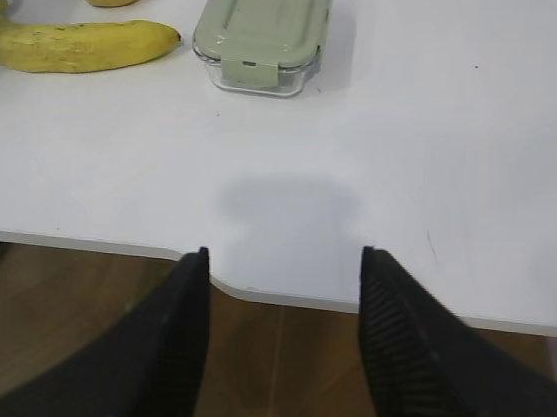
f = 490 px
**Question:** How far into the scene is the point at 96,169, counting from the camera? Give it in centimetres. Reply in plain English.
**Answer:** Roughly 38.6 cm.

**Question:** Depth of the lunch box at 264,24 from the viewer? Give it in centimetres. Reply in plain English.
**Answer:** The lunch box at 264,24 sits about 38.2 cm away.

**Question:** Estimate the true distance between the point at 497,189 and the lunch box at 264,24. Give it in centimetres. Reply in plain English.
**Answer:** Best guess: 22.1 cm.

**Question:** Compute the depth of the point at 506,220 in camera coordinates. Give it in centimetres. Reply in plain English.
**Answer:** The point at 506,220 sits about 36.0 cm away.

**Question:** Guess how far the point at 497,189 is from the lens. Give it in centimetres. Reply in plain English.
**Answer:** 37.5 cm, roughly.

